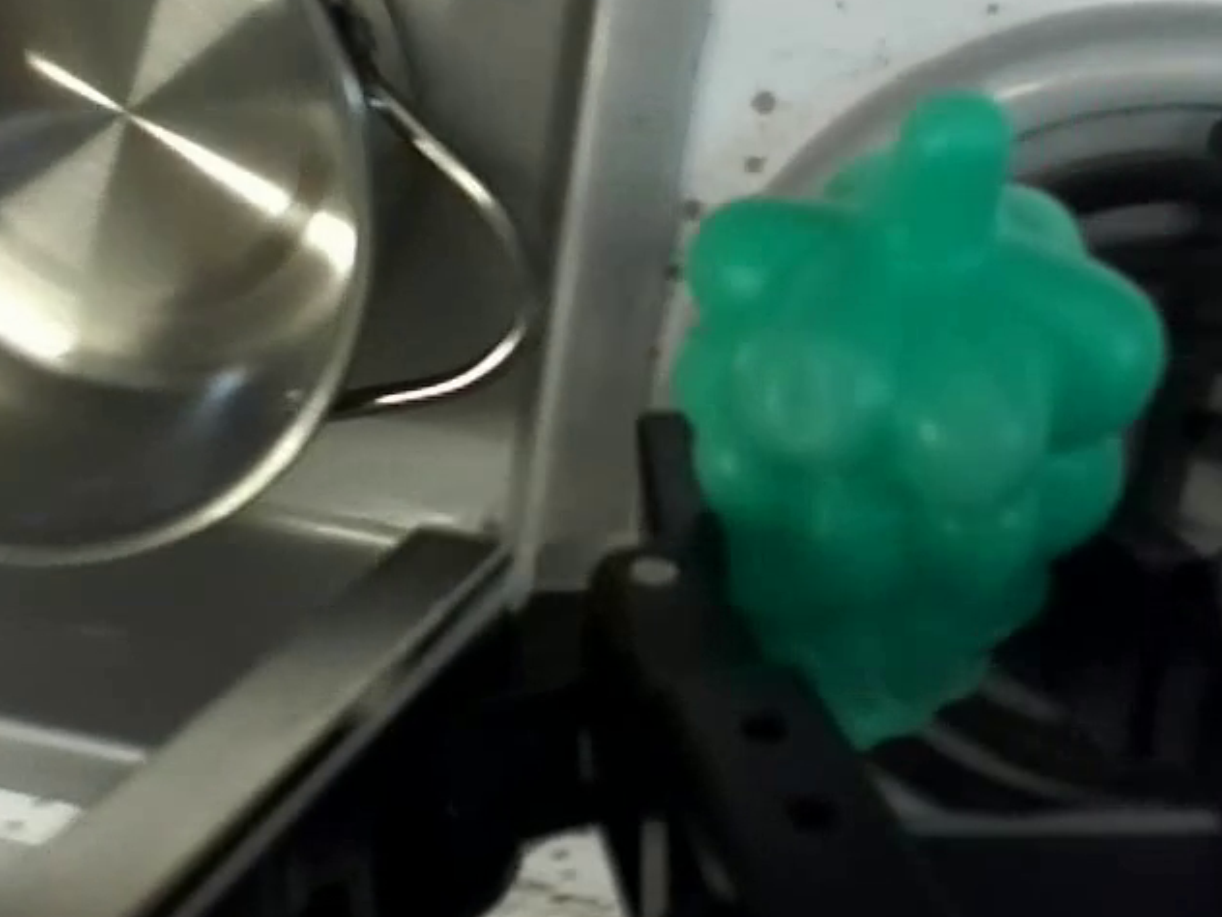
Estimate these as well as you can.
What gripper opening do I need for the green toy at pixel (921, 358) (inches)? 1.7
